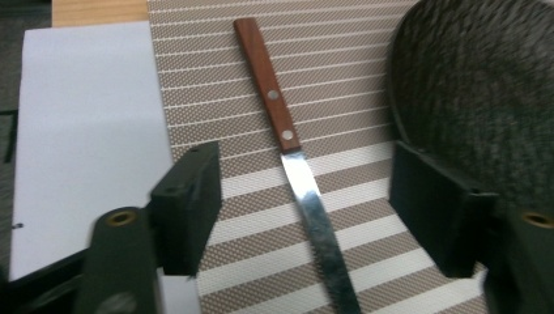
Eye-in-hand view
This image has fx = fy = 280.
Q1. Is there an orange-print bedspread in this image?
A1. No.

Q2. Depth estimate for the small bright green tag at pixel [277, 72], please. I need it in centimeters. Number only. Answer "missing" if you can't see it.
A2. missing

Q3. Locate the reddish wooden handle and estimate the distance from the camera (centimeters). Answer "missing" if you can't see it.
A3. [269, 92], 17.4 cm

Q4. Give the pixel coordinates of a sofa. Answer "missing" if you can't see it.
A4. missing

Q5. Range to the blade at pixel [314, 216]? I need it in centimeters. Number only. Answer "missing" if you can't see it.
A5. 16.0

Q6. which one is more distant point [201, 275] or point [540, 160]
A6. point [540, 160]

